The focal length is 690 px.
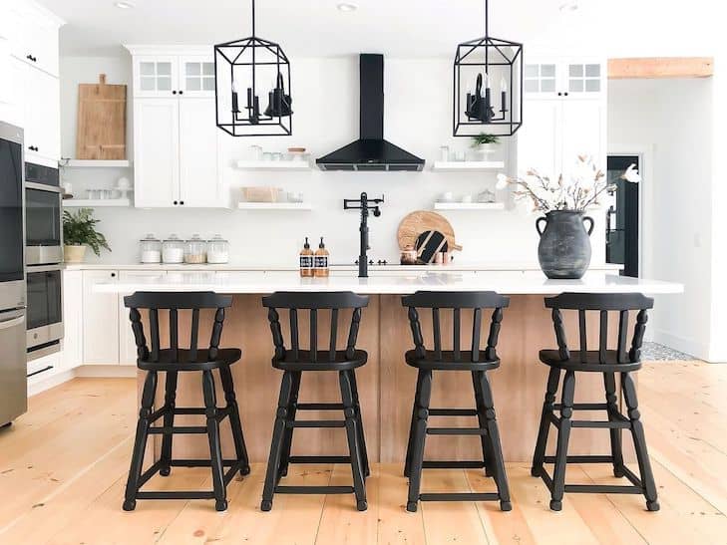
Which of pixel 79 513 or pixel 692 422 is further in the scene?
pixel 692 422

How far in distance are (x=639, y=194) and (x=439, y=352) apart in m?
5.60

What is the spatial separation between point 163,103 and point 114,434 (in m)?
3.05

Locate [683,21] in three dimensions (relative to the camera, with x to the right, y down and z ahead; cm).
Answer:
(282, -221, 603)

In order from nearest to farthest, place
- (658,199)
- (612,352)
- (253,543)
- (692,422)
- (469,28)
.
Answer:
(253,543)
(612,352)
(692,422)
(469,28)
(658,199)

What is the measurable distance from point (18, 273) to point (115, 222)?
2.21 m

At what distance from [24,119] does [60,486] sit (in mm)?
2836

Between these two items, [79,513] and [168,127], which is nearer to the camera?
[79,513]

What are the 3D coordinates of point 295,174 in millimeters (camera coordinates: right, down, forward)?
(-621, -894, 6270)

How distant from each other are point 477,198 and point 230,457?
3.62 metres

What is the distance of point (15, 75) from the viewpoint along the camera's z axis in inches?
185

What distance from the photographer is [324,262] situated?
368 centimetres

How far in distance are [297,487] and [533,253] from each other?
159 inches

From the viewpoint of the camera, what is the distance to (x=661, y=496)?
3.01 metres

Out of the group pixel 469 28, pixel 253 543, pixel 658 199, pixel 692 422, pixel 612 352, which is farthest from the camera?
pixel 658 199

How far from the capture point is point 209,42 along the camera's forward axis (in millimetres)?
5813

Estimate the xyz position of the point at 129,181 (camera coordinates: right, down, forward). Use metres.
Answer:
(-2.09, -0.81, 6.10)

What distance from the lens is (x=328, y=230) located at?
20.7ft

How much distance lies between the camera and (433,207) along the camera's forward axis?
626 cm

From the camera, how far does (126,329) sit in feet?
18.5

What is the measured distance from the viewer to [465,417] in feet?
11.2

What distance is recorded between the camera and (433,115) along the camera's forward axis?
6.28m
